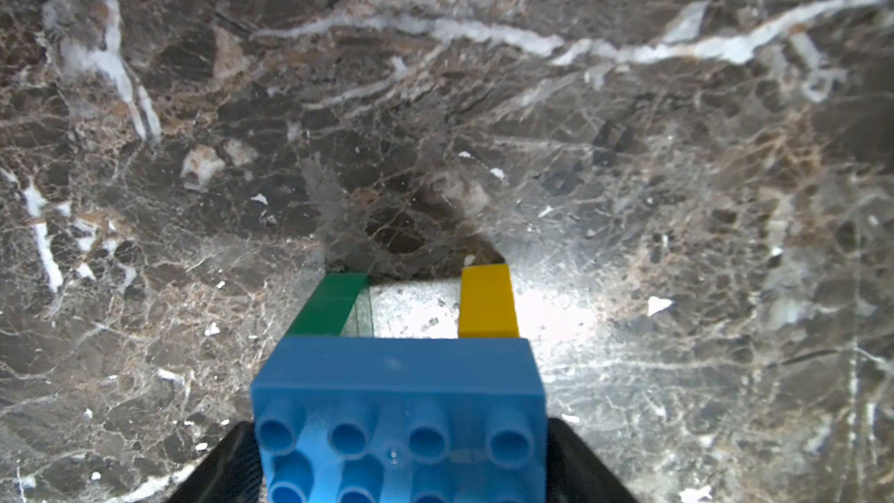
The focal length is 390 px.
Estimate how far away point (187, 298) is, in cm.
14.9
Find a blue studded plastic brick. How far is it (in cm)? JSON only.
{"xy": [397, 424], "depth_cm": 8.0}
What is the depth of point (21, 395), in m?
0.167
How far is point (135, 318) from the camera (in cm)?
15.3
